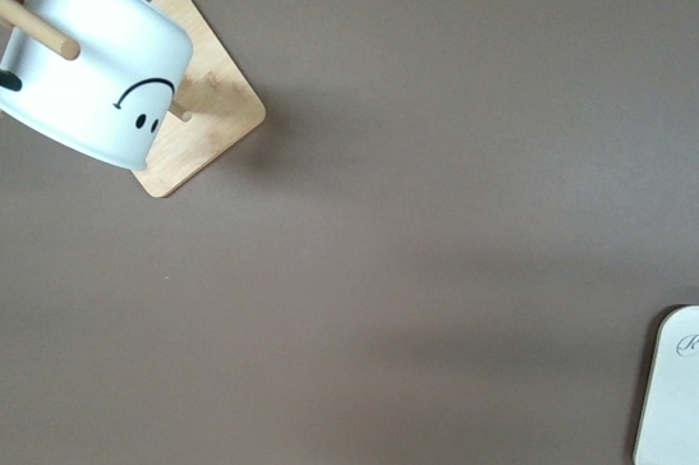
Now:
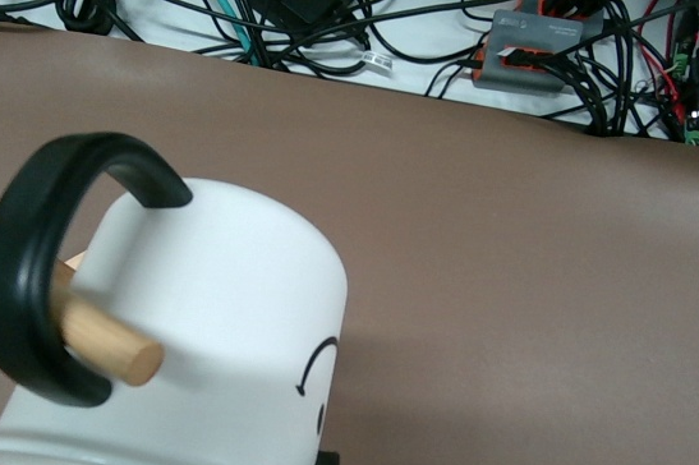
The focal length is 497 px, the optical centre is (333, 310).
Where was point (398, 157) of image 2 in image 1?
out of view
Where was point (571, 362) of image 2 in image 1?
[538, 110]
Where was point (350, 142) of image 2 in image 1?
out of view
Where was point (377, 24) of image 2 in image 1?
out of view
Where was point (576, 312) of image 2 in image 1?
[550, 60]
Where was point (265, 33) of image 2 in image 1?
out of view
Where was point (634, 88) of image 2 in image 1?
out of view
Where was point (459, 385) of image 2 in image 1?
[429, 132]
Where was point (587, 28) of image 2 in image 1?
out of view
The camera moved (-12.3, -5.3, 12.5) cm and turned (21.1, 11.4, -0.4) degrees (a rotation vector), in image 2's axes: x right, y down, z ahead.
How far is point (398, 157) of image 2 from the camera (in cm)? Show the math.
Match in image 1: out of view, so can't triangulate
Estimated depth ≈ 48.0 cm
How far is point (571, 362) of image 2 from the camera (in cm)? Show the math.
Match in image 1: (538, 110)
Lens distortion: small
With the camera's turn undone = (538, 110) rotated by (-21.1, -11.4, 0.4) degrees = (420, 310)
Parallax in x = 420 − 571 = -151 px
Pixels from centre = 420 − 333 = 87 px
Depth = (focal length × move right − pixels from centre × move ahead) / parallax = (497 × (-12.3) − 87 × 12.5) / (-151) = (-6113.1 − 1087.5) / (-151) = -7200.6 / (-151) = 47.7 cm
